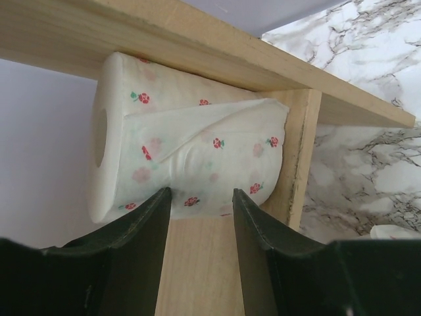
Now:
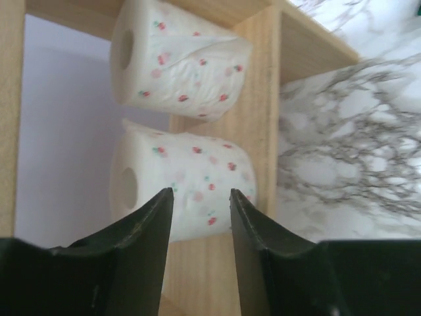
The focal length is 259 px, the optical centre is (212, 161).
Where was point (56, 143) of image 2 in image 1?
[38, 179]
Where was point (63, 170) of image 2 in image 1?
[45, 209]
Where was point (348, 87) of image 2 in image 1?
[393, 155]
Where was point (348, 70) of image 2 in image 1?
[398, 133]
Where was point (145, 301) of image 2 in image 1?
on the gripper
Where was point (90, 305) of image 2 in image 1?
on the gripper
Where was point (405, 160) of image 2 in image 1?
out of view
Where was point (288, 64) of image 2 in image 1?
[321, 117]
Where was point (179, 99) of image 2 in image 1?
hidden
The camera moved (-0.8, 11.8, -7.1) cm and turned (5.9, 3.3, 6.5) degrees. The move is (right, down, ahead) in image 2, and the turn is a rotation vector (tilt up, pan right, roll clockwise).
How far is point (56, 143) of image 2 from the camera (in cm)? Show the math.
Same point in image 1: (38, 179)
Lens distortion: small
Without the rotation = (38, 179) rotated by (-5.9, -3.3, -6.5) degrees = (17, 229)
Disparity in y = 229 - 143 = 86 px
Pixels from centre = 229 - 161 = 68 px
Depth = (focal length * move down - pixels from centre * move ahead) / disparity = (259 * 11.8 - 68 * (-7.1)) / 86 = (3056.2 - (-482.8)) / 86 = 3539 / 86 = 41.2 cm
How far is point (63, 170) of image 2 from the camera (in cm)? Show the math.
Same point in image 1: (45, 209)
Lens distortion: small
Without the rotation = (45, 209) rotated by (-5.9, -3.3, -6.5) degrees = (26, 261)
Disparity in y = 261 - 170 = 91 px
Pixels from centre = 261 - 161 = 100 px
Depth = (focal length * move down - pixels from centre * move ahead) / disparity = (259 * 11.8 - 100 * (-7.1)) / 91 = (3056.2 - (-710)) / 91 = 3766.2 / 91 = 41.4 cm
